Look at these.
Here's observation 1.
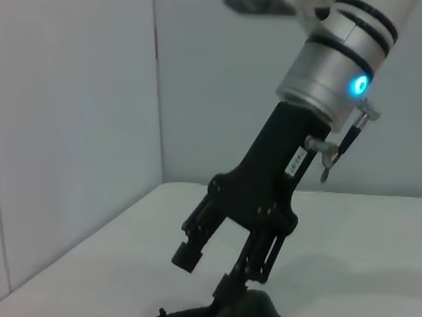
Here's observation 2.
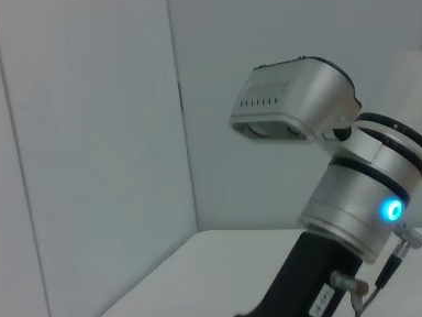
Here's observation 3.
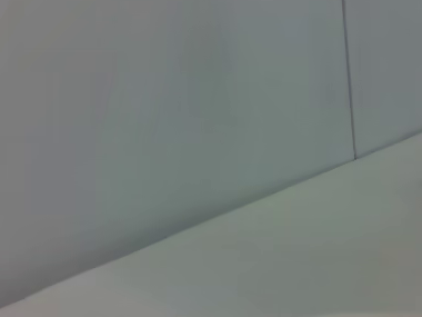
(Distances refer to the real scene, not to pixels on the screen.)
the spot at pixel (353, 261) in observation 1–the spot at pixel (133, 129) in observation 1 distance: 356 millimetres
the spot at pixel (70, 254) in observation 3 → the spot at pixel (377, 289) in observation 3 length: 229 millimetres
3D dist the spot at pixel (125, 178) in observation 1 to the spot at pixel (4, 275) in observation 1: 265 millimetres
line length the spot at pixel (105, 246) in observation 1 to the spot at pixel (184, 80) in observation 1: 300 millimetres
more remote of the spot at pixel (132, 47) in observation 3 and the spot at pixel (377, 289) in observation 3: the spot at pixel (132, 47) in observation 3
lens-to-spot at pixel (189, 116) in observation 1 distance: 977 millimetres
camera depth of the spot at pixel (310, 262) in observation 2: 422 millimetres
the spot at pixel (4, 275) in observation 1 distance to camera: 653 millimetres
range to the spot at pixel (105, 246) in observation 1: 770 millimetres
